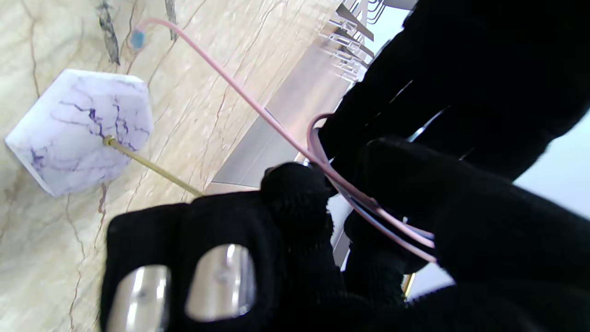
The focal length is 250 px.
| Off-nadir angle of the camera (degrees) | 87 degrees |
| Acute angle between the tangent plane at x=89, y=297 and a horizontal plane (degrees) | 0 degrees |
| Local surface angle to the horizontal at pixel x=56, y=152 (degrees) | 4 degrees |
